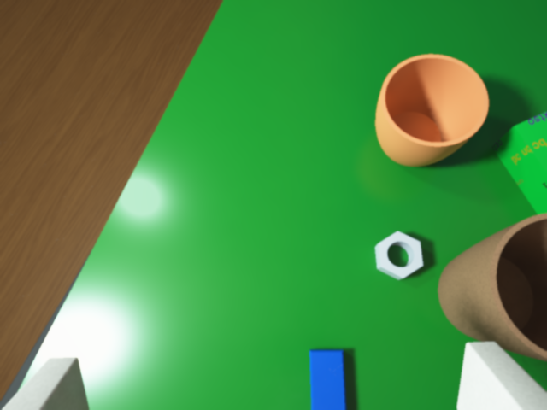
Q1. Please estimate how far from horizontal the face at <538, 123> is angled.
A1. 0°

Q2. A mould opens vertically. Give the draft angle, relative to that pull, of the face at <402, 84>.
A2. 6°

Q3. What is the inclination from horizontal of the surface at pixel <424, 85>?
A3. 82°

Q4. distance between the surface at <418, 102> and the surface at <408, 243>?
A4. 0.13 m

